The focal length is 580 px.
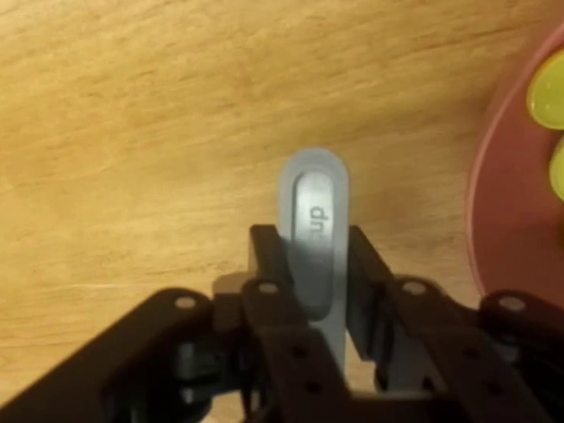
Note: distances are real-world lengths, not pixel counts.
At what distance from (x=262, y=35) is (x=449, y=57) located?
0.072m

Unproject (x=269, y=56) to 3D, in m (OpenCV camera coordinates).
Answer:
(-0.006, -0.064, 0.239)

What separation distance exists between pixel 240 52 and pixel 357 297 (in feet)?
0.429

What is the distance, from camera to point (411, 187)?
10.14 inches

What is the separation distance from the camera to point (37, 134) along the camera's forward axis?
271 millimetres

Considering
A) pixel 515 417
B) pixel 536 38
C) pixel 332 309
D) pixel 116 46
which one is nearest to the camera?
pixel 515 417

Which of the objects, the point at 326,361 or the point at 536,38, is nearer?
the point at 326,361

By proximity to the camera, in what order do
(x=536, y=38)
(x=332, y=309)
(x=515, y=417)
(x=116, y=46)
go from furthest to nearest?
(x=116, y=46) > (x=536, y=38) > (x=332, y=309) > (x=515, y=417)

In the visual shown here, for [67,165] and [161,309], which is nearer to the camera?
[161,309]

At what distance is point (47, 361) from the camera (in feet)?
1.137

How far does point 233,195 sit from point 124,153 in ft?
0.184

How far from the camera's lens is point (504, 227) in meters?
0.228

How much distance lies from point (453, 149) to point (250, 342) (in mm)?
164

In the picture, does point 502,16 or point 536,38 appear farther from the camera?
point 502,16

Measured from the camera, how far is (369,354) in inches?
5.76

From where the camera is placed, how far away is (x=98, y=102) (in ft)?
0.848

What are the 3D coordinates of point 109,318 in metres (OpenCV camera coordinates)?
(-0.098, 0.061, 0.321)

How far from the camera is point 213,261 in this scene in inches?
11.47

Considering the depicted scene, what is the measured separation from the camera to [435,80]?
9.25 inches

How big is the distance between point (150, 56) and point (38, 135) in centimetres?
7.5

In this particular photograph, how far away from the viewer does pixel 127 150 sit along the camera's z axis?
0.881ft

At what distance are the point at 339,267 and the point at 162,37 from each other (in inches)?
5.46

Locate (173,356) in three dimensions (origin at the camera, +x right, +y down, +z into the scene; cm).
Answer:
(-2.1, 2.8, 11.0)
